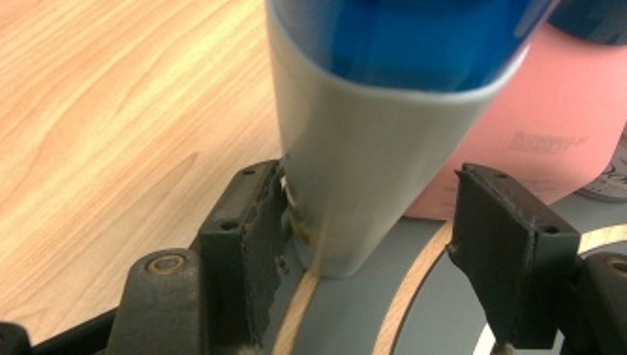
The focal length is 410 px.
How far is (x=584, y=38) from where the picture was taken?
90mm

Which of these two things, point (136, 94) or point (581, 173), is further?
point (136, 94)

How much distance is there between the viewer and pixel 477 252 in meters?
0.091

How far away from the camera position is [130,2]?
0.773 feet

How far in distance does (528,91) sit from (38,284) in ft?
0.666

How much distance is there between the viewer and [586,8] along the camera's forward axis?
83 millimetres

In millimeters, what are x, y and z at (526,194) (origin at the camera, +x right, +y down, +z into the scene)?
(45, 4, 84)

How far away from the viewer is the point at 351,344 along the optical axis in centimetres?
17.2

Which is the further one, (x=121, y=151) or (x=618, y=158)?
(x=121, y=151)

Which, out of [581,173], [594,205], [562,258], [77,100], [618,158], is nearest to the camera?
[562,258]

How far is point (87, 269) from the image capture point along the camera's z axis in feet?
0.600

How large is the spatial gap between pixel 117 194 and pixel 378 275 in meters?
0.127

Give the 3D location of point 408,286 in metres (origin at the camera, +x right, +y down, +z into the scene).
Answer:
(0.043, 0.049, 0.180)

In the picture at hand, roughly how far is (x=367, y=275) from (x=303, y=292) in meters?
0.029

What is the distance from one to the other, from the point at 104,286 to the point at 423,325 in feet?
0.459

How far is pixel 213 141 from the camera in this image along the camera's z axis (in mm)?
205

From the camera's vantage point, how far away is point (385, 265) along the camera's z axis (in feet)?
0.601

